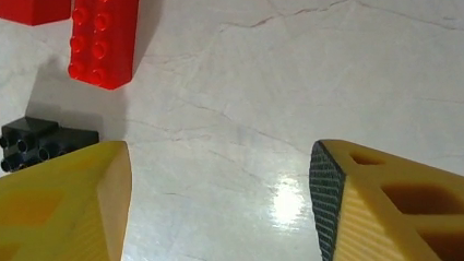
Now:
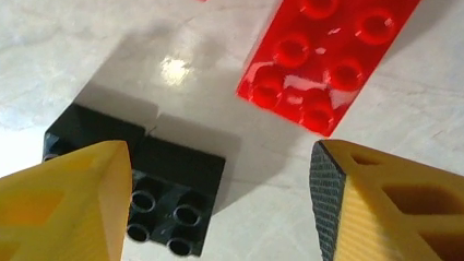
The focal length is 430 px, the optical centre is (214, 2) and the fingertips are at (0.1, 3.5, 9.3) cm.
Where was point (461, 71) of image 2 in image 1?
[181, 43]
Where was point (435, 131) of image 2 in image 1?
[185, 83]
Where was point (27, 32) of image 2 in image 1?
[0, 79]
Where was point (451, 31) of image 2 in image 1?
[167, 21]
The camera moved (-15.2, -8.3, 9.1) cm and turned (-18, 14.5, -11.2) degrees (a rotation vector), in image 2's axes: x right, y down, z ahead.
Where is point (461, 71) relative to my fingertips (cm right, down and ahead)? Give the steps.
Match in image 1: (181, 43)
Lens distortion: small
Without the rotation = (181, 43) rotated by (18, -14.5, 11.2) degrees = (70, -114)
Parallax in x = 70 - 461 = -391 px
Pixels from centre = 70 - 214 = -144 px
Depth = (focal length * move right - pixels from centre * move ahead) / parallax = (430 * (-15.2) - (-144) * 9.1) / (-391) = (-6536 - (-1310.4)) / (-391) = -5225.6 / (-391) = 13.4 cm
Right of the camera = (x - centre x) * depth / focal length = (461 - 214) * 13.4 / 430 = 7.7 cm
Down from the camera = (y - centre y) * depth / focal length = (71 - 2) * 13.4 / 430 = 2.2 cm
From the fingertips = (right, down, depth) - fingertips = (7.7, 2.2, 13.4) - (0.1, 3.5, 9.3) = (7.6, -1.3, 4.1) cm
Is that point where the fingertips would close? no
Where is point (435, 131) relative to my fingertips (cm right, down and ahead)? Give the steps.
Match in image 1: (185, 83)
Lens distortion: small
Without the rotation = (185, 83) rotated by (18, -14.5, 11.2) degrees = (69, -71)
Parallax in x = 69 - 435 = -366 px
Pixels from centre = 69 - 214 = -145 px
Depth = (focal length * move right - pixels from centre * move ahead) / parallax = (430 * (-15.2) - (-145) * 9.1) / (-366) = (-6536 - (-1319.5)) / (-366) = -5216.5 / (-366) = 14.3 cm
Right of the camera = (x - centre x) * depth / focal length = (435 - 214) * 14.3 / 430 = 7.3 cm
Down from the camera = (y - centre y) * depth / focal length = (131 - 2) * 14.3 / 430 = 4.3 cm
From the fingertips = (right, down, depth) - fingertips = (7.3, 4.3, 14.3) - (0.1, 3.5, 9.3) = (7.2, 0.8, 5.0) cm
Is that point where the fingertips would close? no
